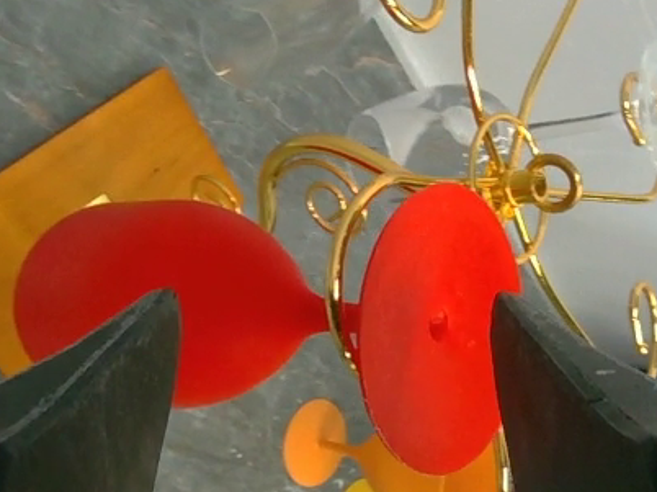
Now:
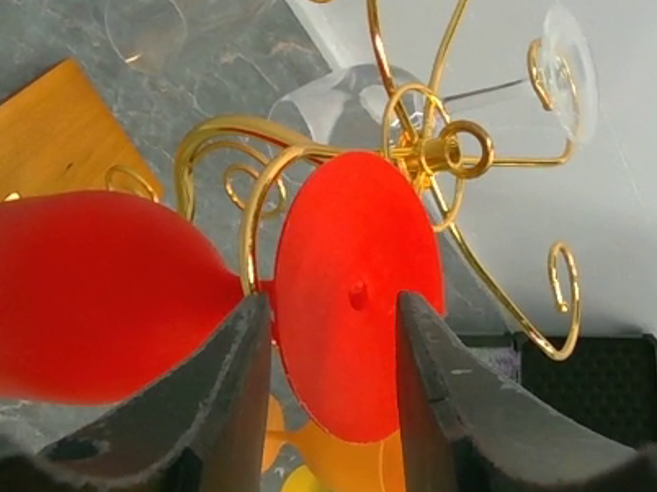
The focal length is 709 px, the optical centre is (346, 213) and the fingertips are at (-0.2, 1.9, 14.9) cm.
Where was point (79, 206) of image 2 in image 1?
[168, 215]
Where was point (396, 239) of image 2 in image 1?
[479, 272]
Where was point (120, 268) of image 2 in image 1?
[206, 285]
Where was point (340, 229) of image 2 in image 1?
[425, 259]
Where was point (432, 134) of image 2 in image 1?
[519, 166]
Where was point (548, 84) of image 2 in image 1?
[641, 118]
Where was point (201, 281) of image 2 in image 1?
[283, 297]
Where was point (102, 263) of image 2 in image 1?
[189, 279]
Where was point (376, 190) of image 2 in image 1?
[463, 222]
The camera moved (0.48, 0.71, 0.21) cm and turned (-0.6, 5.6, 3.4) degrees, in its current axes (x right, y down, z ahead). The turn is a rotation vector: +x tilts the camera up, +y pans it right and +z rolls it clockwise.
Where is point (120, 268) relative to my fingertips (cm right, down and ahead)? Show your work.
Match in image 1: (206, 285)
Lens distortion: small
Without the rotation = (206, 285) rotated by (0.6, -5.6, -3.4) degrees = (137, 290)
Disparity in y = 290 - 268 = 22 px
Pixels from centre = 290 - 213 = 77 px
Depth = (focal length * move down - pixels from centre * move ahead) / disparity = (709 * 0.71 - 77 * 0.21) / 22 = (503.39 - 16.17) / 22 = 487.22 / 22 = 22.1 cm
Right of the camera = (x - centre x) * depth / focal length = (120 - 346) * 22.1 / 709 = -7.0 cm
Down from the camera = (y - centre y) * depth / focal length = (268 - 213) * 22.1 / 709 = 1.7 cm
Offset = (right, down, depth) - fingertips = (-7.0, 1.7, 22.1) - (-0.2, 1.9, 14.9) = (-6.8, -0.2, 7.2) cm
Between the fingers? no
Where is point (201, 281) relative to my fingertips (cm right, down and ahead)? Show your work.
Match in image 1: (283, 297)
Lens distortion: small
Without the rotation = (283, 297) rotated by (0.6, -5.6, -3.4) degrees = (217, 296)
Disparity in x = 217 - 201 = 16 px
Pixels from centre = 217 - 346 = -129 px
Depth = (focal length * move right - pixels from centre * move ahead) / disparity = (709 * 0.48 - (-129) * 0.21) / 16 = (340.32 - (-27.09)) / 16 = 367.41 / 16 = 23.0 cm
Right of the camera = (x - centre x) * depth / focal length = (201 - 346) * 23.0 / 709 = -4.7 cm
Down from the camera = (y - centre y) * depth / focal length = (281 - 213) * 23.0 / 709 = 2.2 cm
Offset = (right, down, depth) - fingertips = (-4.7, 2.2, 23.0) - (-0.2, 1.9, 14.9) = (-4.5, 0.3, 8.1) cm
Between the fingers? no
